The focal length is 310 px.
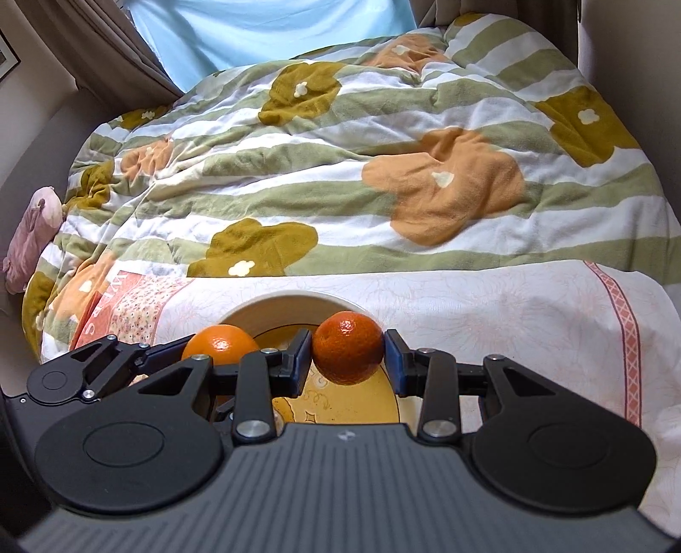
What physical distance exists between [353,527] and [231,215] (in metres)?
0.69

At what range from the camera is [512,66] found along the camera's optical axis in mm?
615

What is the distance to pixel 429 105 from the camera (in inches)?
23.35

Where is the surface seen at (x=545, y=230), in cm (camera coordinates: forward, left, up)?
(41.9, -31.0, 4.8)

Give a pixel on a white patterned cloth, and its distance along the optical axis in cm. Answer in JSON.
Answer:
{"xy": [511, 314], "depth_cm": 21.8}

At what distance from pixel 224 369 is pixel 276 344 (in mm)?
165

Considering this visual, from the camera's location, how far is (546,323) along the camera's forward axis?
20.5 cm

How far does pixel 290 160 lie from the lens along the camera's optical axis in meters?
0.67

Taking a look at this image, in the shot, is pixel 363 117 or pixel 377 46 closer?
pixel 363 117

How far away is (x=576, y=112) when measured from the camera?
0.49 metres

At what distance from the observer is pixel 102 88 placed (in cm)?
104.4

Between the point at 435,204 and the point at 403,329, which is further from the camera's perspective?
the point at 435,204

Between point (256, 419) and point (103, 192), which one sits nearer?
point (256, 419)

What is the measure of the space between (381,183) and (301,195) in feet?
0.51

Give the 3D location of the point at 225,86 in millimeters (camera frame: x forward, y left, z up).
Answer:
(948, 421, 621)

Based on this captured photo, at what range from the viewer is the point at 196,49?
1124 millimetres

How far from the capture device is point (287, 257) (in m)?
0.53

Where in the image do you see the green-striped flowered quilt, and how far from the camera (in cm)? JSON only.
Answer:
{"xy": [341, 169], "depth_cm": 59.0}

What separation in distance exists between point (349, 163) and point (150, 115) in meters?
1.18
